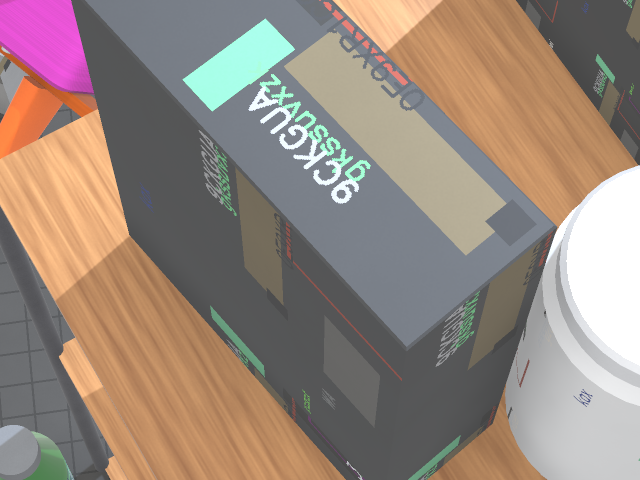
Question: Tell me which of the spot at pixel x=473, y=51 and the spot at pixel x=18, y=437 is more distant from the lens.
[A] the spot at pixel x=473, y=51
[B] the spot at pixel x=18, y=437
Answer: B

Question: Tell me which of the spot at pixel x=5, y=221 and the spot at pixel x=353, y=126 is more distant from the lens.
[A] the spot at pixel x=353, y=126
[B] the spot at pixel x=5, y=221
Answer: B

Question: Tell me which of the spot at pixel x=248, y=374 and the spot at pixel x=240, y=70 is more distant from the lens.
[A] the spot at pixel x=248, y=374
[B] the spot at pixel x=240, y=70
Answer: A

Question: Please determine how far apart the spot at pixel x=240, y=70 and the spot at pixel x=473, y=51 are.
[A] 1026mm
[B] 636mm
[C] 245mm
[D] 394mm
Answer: C

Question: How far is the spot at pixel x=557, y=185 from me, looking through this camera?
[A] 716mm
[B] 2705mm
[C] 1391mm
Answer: A

